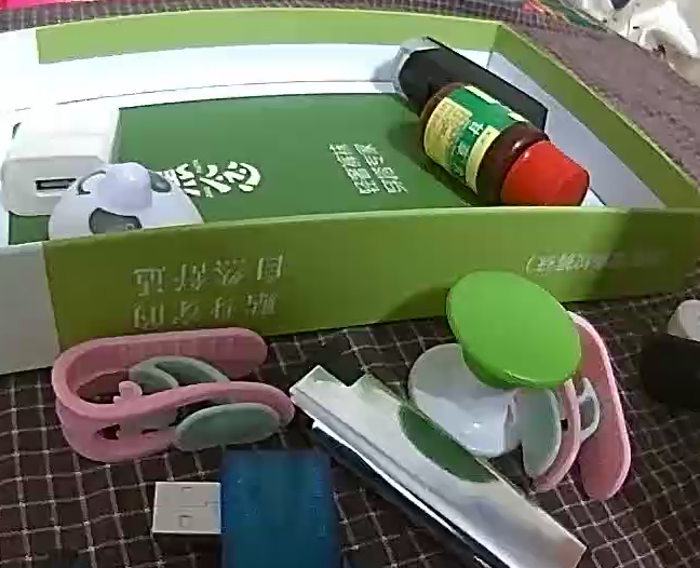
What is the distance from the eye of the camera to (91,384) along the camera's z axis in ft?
0.426

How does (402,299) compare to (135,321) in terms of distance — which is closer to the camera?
(135,321)

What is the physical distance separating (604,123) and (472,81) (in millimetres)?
53

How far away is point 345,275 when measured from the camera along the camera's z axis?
6.06 inches

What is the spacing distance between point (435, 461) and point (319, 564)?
3.9 cm

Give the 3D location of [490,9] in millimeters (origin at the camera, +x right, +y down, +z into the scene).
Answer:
(102, -187, 420)

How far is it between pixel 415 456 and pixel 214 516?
44 mm

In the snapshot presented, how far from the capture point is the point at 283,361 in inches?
6.22

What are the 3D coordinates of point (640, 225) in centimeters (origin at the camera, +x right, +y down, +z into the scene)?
(8.5, -2.0, 18.2)

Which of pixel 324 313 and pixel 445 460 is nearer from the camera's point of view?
pixel 445 460

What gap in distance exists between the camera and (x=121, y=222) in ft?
0.501

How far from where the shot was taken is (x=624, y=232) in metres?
0.182

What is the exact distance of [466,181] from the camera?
0.220 metres

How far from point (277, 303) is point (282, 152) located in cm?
9.0

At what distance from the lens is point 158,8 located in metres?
0.335

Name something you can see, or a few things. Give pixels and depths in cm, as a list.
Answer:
- red-capped bottle [496, 143]: 20.7 cm
- white charger [49, 178]: 17.3 cm
- silver bar [438, 488]: 13.2 cm

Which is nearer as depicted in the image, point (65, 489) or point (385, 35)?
point (65, 489)

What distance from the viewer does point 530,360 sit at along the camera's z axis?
13.7 cm
